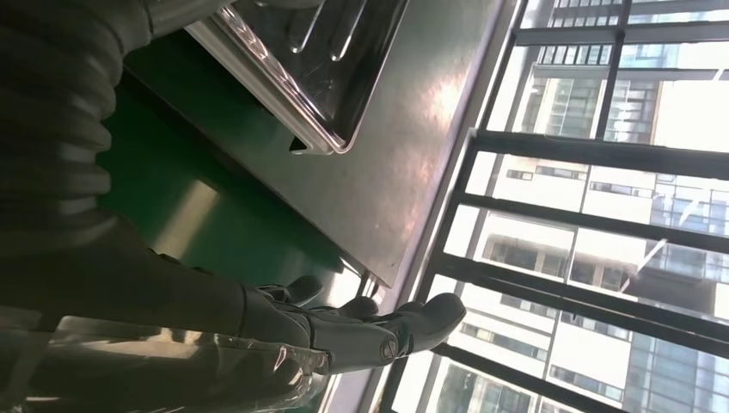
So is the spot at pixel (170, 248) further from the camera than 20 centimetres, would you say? yes
